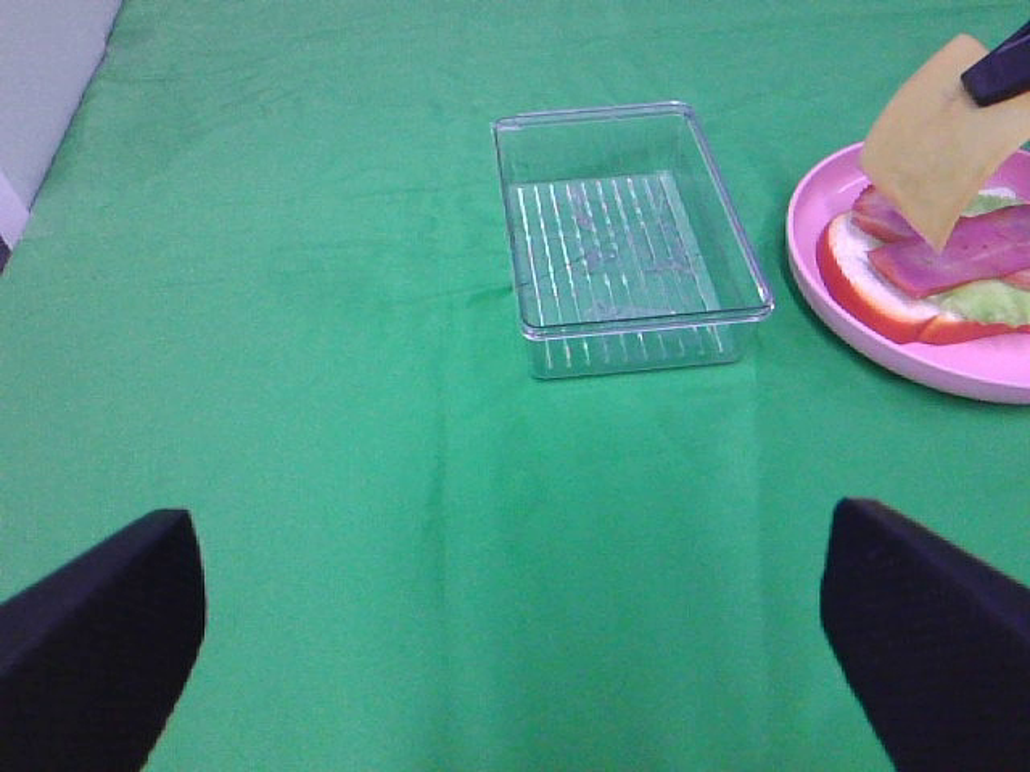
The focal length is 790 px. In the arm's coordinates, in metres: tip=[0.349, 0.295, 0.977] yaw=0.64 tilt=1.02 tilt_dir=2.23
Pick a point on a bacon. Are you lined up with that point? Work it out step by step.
Bacon: at (988, 245)
Where the gripper would land if lowered vertically: below the picture
Offset right in the picture ≈ 0.273 m
Offset up in the picture ≈ 0.282 m
Picture right, in the arm's axes = (cos(yaw), sin(yaw)) = (cos(0.64), sin(0.64)) = (0.802, 0.597)
Picture up, in the arm's axes = (-sin(yaw), cos(yaw)) = (-0.597, 0.802)
Move = offset right · picture right + offset up · picture up = 0.273 · (0.802, 0.597) + 0.282 · (-0.597, 0.802) = (0.051, 0.389) m
Goal = tip + move = (0.349, 0.295) + (0.051, 0.389) = (0.400, 0.684) m
Distance to move = √(0.051² + 0.389²) = 0.392 m
Lined up (within 0.02 m)? 0.392 ≥ 0.02, so no
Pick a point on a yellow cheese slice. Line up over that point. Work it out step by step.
Yellow cheese slice: at (935, 145)
Where the gripper would land if lowered vertically: below the picture
Offset right in the picture ≈ 0.204 m
Offset up in the picture ≈ 0.268 m
Picture right, in the arm's axes = (cos(yaw), sin(yaw)) = (cos(0.64), sin(0.64)) = (0.802, 0.597)
Picture up, in the arm's axes = (-sin(yaw), cos(yaw)) = (-0.597, 0.802)
Move = offset right · picture right + offset up · picture up = 0.204 · (0.802, 0.597) + 0.268 · (-0.597, 0.802) = (0.004, 0.337) m
Goal = tip + move = (0.349, 0.295) + (0.004, 0.337) = (0.353, 0.632) m
Distance to move = √(0.004² + 0.337²) = 0.337 m
Lined up to begin with (within 0.02 m)? 0.337 ≥ 0.02, so no
